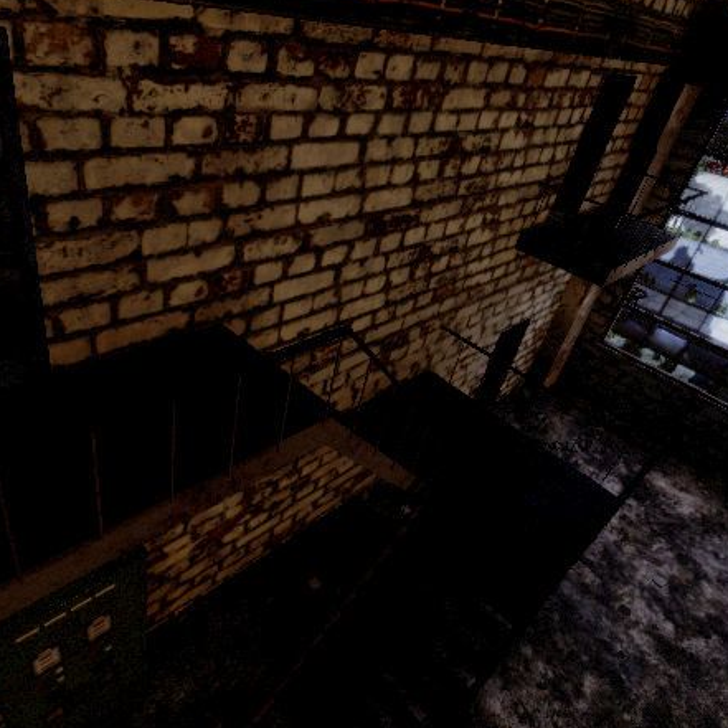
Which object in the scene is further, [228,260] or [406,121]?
[406,121]

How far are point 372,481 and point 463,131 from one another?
5782 mm

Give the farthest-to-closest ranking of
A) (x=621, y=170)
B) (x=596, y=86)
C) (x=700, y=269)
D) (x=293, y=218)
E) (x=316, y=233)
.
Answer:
(x=700, y=269) → (x=621, y=170) → (x=596, y=86) → (x=316, y=233) → (x=293, y=218)

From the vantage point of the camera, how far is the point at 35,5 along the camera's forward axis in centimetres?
236

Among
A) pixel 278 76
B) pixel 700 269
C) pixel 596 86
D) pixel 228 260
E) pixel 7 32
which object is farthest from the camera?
pixel 700 269

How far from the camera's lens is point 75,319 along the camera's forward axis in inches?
137

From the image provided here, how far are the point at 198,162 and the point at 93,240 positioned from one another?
3.00ft

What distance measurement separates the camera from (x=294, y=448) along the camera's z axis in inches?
148

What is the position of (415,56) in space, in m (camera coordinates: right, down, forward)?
(0.43, -2.73, 4.55)

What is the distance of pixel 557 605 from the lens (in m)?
8.30

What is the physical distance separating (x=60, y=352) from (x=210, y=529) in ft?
11.2

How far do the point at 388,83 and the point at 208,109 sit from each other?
6.03ft

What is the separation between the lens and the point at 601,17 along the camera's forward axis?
6371 millimetres

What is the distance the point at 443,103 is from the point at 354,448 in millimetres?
3476

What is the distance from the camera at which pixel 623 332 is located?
14919 mm

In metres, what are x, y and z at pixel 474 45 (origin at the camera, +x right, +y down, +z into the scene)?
(1.05, -3.11, 5.06)

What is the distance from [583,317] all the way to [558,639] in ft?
21.4

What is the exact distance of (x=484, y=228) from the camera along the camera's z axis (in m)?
7.27

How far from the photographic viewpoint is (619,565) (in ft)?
30.1

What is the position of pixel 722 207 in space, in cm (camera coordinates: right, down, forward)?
(2121, -964, 3405)

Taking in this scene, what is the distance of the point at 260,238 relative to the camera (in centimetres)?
436

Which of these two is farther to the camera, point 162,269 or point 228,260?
point 228,260

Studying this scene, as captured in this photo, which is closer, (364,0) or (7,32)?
(7,32)
